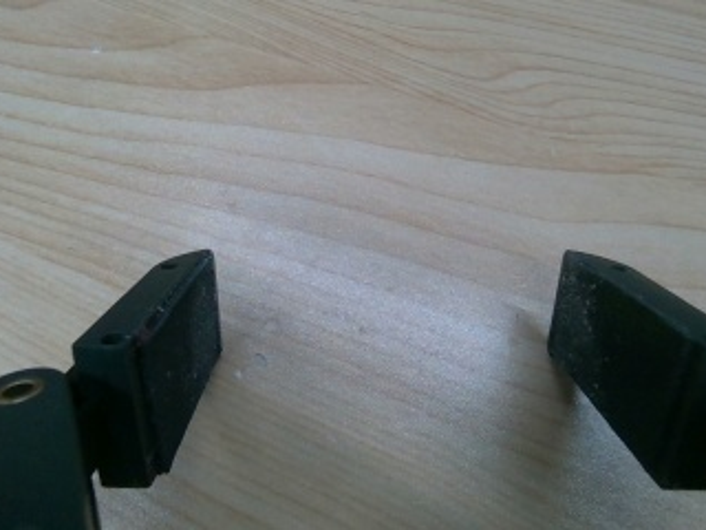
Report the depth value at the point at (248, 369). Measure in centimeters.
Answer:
Looks like 10.4 centimeters.
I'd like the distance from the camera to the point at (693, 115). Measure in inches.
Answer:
About 5.5 inches.
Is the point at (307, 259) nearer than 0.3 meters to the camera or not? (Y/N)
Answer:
Y
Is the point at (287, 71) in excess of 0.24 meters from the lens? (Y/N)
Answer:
N
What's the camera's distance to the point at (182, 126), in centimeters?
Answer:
The depth is 13.4 centimeters.
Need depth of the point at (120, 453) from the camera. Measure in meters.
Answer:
Somewhere near 0.065 meters.
